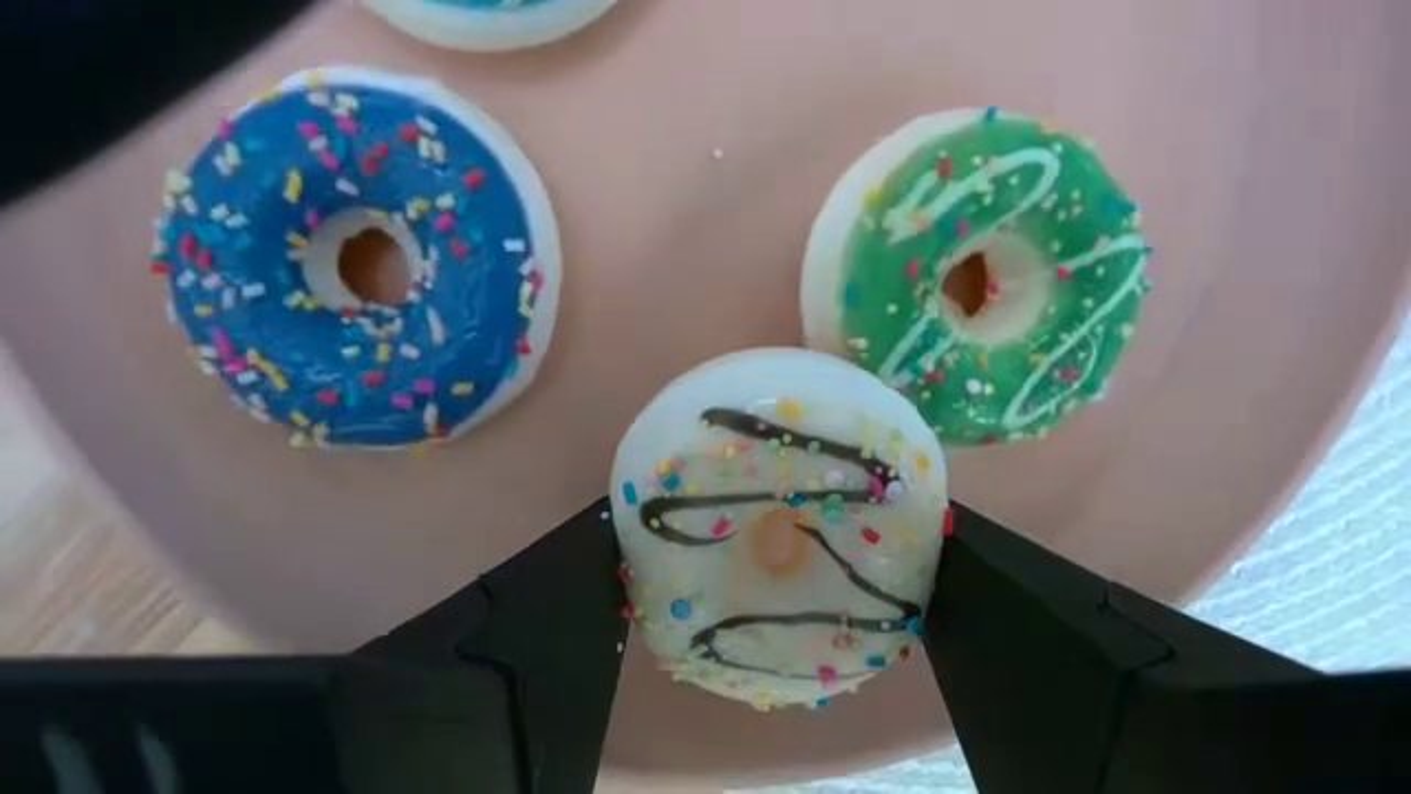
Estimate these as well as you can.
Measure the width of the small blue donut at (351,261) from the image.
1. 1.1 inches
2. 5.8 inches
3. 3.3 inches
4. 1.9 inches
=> 4
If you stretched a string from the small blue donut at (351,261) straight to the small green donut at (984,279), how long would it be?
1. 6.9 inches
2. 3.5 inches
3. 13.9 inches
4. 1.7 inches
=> 2
